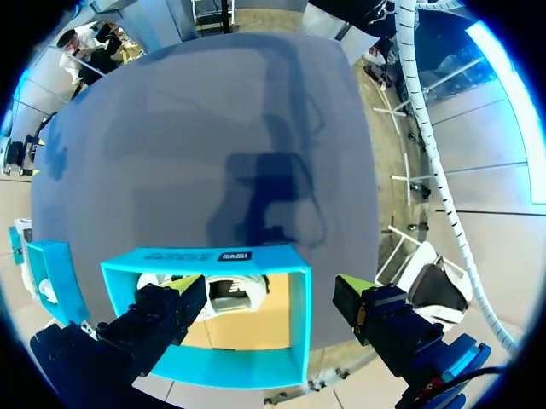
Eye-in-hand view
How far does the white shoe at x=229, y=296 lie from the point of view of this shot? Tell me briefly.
Looks like 31.0 centimetres.
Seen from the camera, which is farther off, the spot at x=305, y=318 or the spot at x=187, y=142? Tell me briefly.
That's the spot at x=187, y=142.
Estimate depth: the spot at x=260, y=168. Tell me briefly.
37.2 centimetres, roughly.
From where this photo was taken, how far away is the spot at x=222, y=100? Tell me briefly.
About 36.1 centimetres from the camera.
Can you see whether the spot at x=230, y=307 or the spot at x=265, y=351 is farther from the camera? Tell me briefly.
The spot at x=265, y=351 lies farther out.
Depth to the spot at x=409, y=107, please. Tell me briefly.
I'd estimate 116.8 centimetres.
